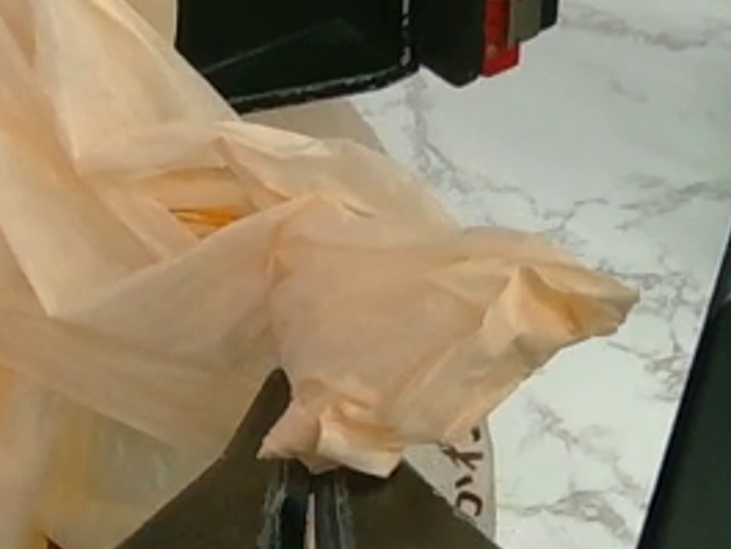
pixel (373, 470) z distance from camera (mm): 96
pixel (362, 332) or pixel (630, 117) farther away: pixel (630, 117)
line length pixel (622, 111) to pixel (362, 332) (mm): 448
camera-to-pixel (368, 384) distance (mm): 98
